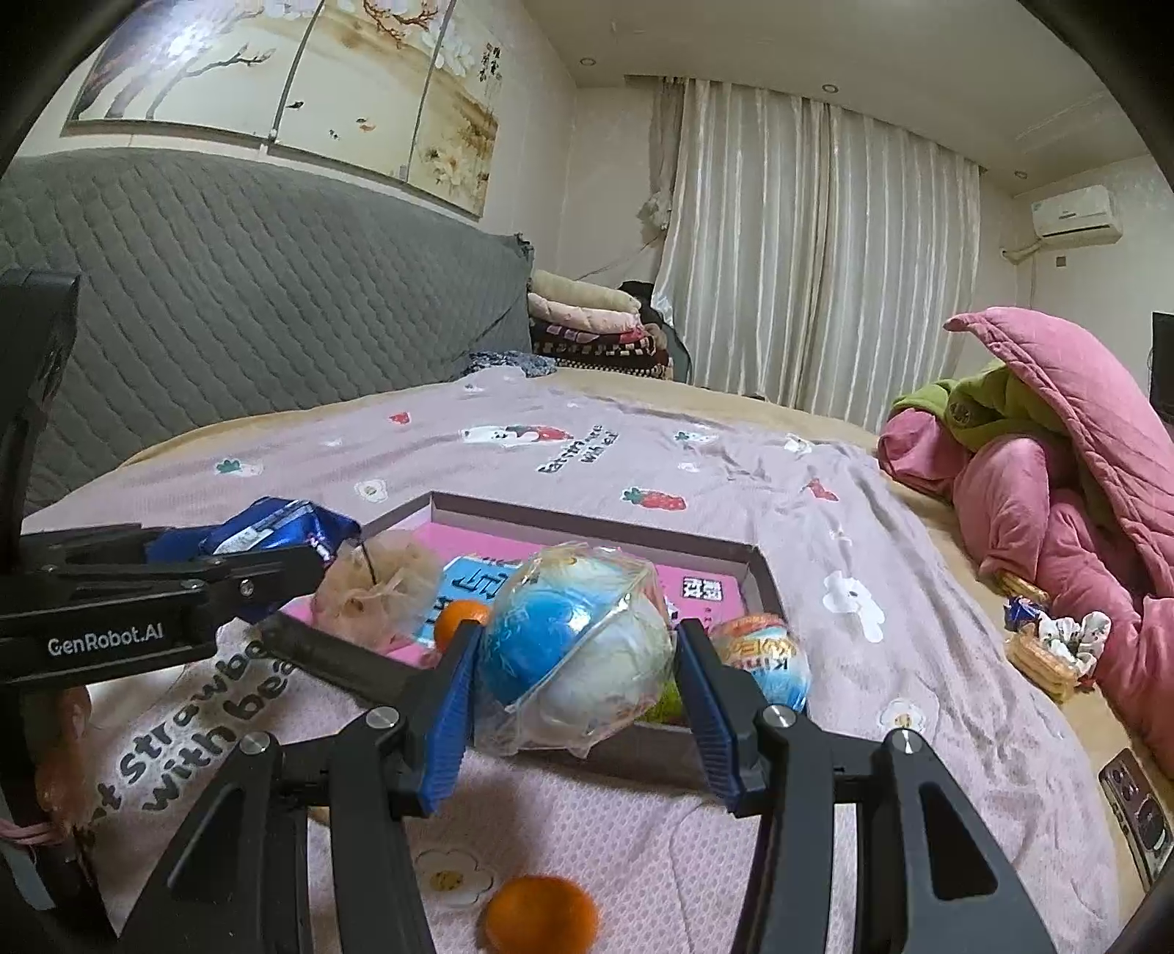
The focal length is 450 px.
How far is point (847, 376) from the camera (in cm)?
235.4
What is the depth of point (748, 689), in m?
0.083
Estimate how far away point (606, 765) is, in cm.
17.8
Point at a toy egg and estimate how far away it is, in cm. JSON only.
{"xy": [577, 647], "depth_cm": 8.9}
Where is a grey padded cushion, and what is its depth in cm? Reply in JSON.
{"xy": [242, 286], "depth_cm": 58.4}
